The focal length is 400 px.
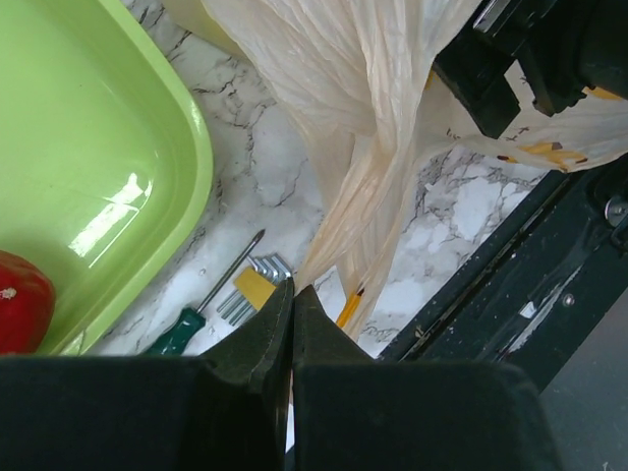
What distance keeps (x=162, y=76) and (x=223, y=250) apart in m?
0.129

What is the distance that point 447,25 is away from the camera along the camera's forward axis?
13.5 cm

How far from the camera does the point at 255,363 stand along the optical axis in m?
0.075

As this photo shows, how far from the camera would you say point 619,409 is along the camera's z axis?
0.403 m

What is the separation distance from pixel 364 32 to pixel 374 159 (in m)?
0.043

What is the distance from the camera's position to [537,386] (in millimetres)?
372

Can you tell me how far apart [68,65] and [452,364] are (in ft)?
0.991

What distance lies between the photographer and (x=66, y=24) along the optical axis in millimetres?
243

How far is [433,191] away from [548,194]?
124mm

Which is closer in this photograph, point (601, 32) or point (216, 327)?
point (601, 32)

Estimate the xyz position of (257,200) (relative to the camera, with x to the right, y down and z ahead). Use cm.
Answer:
(-4.2, -2.5, 29.4)

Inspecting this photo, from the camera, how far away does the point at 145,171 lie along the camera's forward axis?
10.60 inches

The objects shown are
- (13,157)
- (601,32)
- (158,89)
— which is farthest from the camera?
(13,157)

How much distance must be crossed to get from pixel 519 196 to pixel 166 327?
315 millimetres

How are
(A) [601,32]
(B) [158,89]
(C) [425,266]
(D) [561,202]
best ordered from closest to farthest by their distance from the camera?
(A) [601,32], (B) [158,89], (C) [425,266], (D) [561,202]

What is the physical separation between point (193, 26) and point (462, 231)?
10.21 inches

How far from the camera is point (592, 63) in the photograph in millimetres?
142

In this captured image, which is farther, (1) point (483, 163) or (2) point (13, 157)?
(1) point (483, 163)

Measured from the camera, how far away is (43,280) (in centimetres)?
22.4

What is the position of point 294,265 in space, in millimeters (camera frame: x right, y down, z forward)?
(-15, 23, 304)

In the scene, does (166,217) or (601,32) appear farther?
(166,217)

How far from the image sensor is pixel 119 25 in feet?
0.628

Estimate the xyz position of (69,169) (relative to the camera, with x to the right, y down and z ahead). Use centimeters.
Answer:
(-15.9, -4.3, 25.7)
